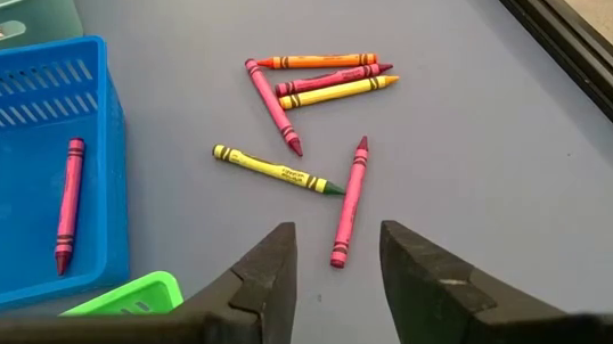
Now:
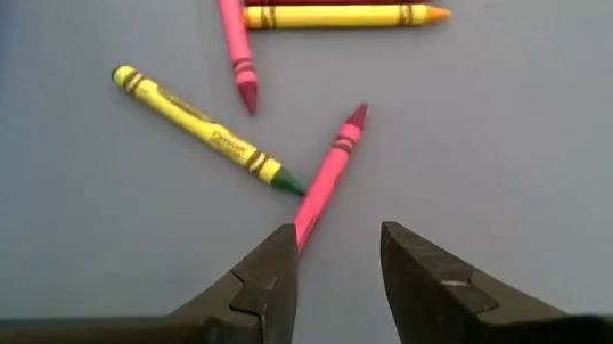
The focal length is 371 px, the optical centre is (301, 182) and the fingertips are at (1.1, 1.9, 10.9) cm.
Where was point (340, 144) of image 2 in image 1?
[357, 160]
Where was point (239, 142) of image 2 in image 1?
[299, 172]
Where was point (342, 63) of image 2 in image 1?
[345, 117]
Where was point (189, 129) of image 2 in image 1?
[267, 172]
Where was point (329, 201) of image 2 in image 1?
[361, 196]
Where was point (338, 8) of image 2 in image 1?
[334, 87]
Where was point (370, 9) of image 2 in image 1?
[353, 84]
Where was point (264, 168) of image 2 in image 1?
[317, 184]
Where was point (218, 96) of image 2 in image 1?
[277, 151]
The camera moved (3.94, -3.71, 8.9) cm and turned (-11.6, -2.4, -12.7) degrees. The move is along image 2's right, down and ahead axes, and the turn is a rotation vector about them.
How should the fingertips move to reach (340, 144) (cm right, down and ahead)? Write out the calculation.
Match in image 1: (357, 160)
Lens distortion: small
Corrected for the turn = (357, 160) rotated by (11.6, 2.4, 12.7) degrees = (387, 98)
Disparity in x = 387 - 340 = 47 px
Pixels from centre = 387 - 301 = 86 px
Depth = (focal length · move right - pixels from centre · move ahead) / disparity = (371 · 3.94 - 86 · 8.9) / 47 = (1461.74 - 765.4) / 47 = 696.34 / 47 = 14.8 cm
Right of the camera = (x - centre x) · depth / focal length = (340 - 301) · 14.8 / 371 = 1.6 cm
Down from the camera = (y - centre y) · depth / focal length = (144 - 182) · 14.8 / 371 = -1.5 cm
Offset = (right, down, depth) - fingertips = (1.6, -1.5, 14.8) - (1.1, 1.9, 10.9) = (0.5, -3.4, 3.9) cm
Between the fingers? no
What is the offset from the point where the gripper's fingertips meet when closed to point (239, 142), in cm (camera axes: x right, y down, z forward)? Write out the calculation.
Match in image 1: (299, 172)
Lens distortion: small
Corrected for the turn = (299, 172) rotated by (11.6, 2.4, 12.7) degrees = (325, 97)
Disparity in x = 325 - 239 = 86 px
Pixels from centre = 325 - 301 = 24 px
Depth = (focal length · move right - pixels from centre · move ahead) / disparity = (371 · 3.94 - 24 · 8.9) / 86 = (1461.74 - 213.6) / 86 = 1248.14 / 86 = 14.5 cm
Right of the camera = (x - centre x) · depth / focal length = (239 - 301) · 14.5 / 371 = -2.4 cm
Down from the camera = (y - centre y) · depth / focal length = (142 - 182) · 14.5 / 371 = -1.6 cm
Offset = (right, down, depth) - fingertips = (-2.4, -1.6, 14.5) - (1.1, 1.9, 10.9) = (-3.5, -3.5, 3.6) cm
Between the fingers? no
